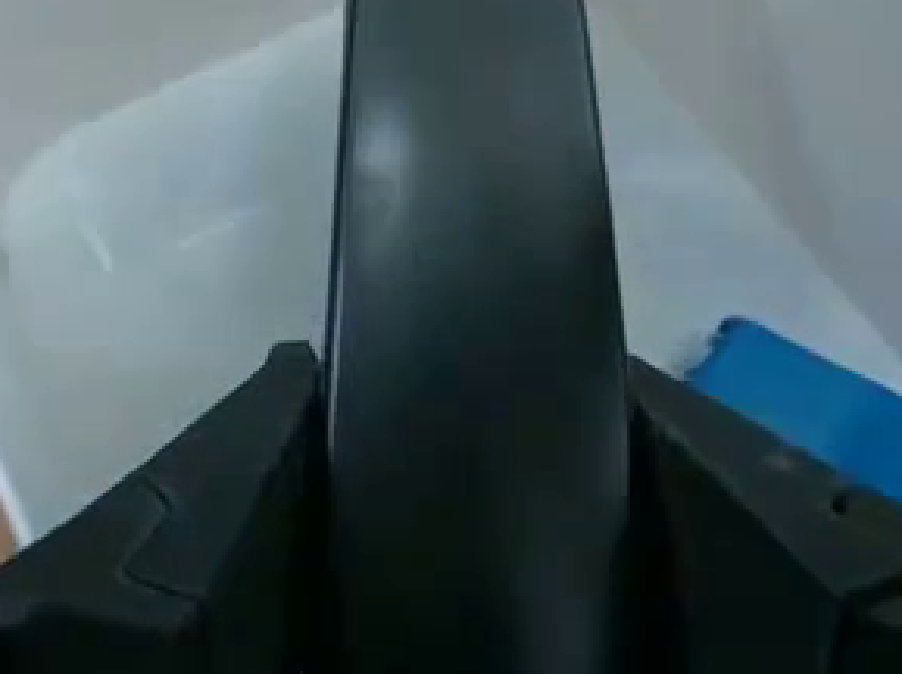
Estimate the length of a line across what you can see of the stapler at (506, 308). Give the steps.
Physical span ≈ 2.7 cm
Endpoints: (329, 308), (622, 308)
Apparent span = 622 - 329 = 293 px
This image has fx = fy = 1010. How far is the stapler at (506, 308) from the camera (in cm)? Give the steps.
Distance = focal length * physical span / apparent span = 1010 * 2.7 / 293 = 9.3 cm
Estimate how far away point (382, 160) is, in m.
0.102
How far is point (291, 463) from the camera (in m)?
0.083
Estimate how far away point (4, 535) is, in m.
0.155
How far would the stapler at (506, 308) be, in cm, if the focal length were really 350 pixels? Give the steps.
Distance = focal length * physical span / apparent span = 350 * 2.7 / 293 = 3.2 cm
